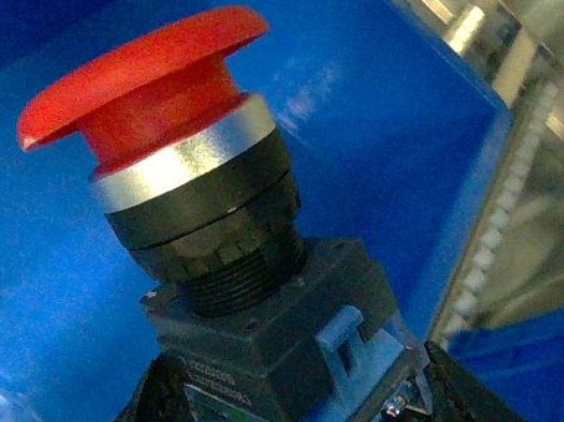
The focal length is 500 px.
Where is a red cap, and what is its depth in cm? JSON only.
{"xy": [165, 84], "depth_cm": 6.8}
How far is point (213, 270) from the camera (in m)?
0.073
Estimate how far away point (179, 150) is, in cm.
6.7
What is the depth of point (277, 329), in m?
0.072
